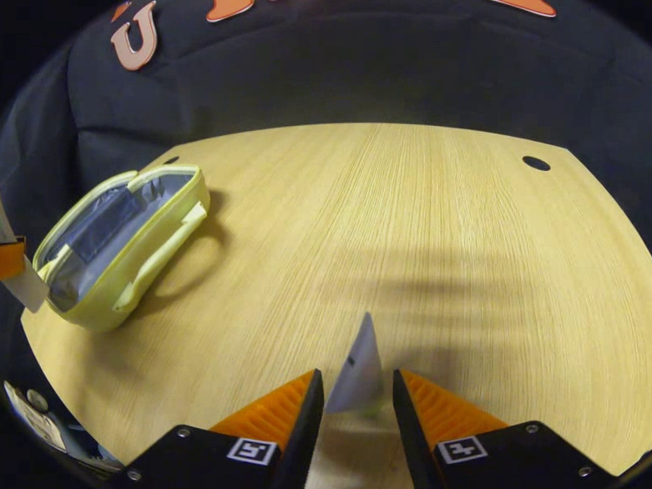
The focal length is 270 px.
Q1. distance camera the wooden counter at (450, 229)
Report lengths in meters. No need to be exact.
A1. 0.27

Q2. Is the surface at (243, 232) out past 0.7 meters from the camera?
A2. No

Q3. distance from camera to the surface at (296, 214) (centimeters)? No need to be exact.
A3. 33

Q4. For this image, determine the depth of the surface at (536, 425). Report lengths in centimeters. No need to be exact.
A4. 5

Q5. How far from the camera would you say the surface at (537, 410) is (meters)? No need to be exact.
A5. 0.11

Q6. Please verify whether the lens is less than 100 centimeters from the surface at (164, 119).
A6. Yes

